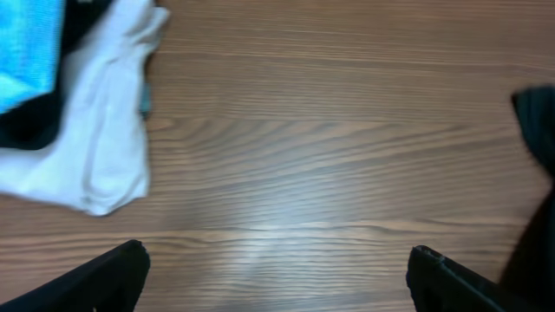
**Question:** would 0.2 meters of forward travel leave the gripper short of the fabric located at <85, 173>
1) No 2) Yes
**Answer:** 1)

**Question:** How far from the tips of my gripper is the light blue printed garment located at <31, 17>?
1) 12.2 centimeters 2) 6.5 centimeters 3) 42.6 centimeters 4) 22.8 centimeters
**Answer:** 4)

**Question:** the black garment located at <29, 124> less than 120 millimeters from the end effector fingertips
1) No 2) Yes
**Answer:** 1)

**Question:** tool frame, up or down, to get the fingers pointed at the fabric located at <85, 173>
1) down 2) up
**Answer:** 1)

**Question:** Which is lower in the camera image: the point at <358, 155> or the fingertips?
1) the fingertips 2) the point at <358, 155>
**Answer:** 1)

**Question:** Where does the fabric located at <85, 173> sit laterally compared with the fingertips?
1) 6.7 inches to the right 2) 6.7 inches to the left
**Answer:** 2)

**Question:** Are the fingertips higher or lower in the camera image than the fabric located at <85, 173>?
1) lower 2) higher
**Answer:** 1)

